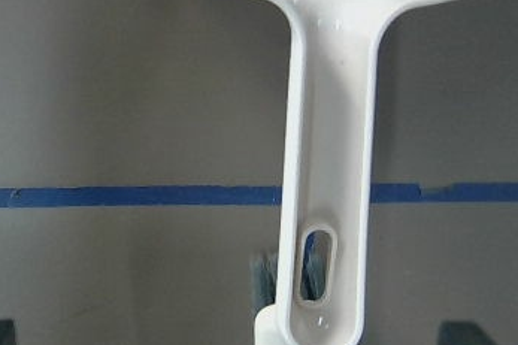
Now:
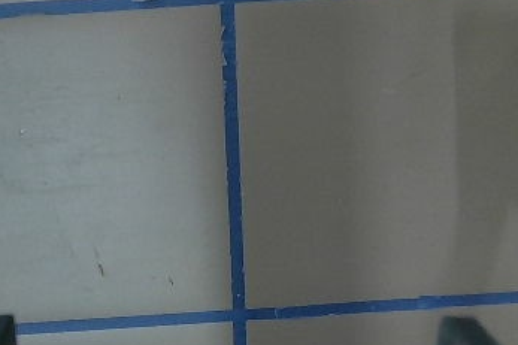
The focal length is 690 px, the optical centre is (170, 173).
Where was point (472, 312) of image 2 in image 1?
out of view
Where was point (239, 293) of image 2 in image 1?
out of view
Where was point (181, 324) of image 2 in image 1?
out of view
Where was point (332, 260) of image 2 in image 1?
out of view
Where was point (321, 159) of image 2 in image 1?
out of view
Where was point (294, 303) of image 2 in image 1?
out of view
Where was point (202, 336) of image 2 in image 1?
out of view
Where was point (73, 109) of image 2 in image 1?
out of view
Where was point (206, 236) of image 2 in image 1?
out of view
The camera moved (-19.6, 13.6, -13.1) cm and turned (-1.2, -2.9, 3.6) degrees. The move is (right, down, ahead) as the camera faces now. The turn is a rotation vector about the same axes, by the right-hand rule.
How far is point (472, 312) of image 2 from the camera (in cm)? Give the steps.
In image 1: out of view, so can't triangulate
Depth ~ 51.1 cm
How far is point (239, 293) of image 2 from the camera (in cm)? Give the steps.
In image 1: out of view, so can't triangulate
Depth ~ 51.1 cm
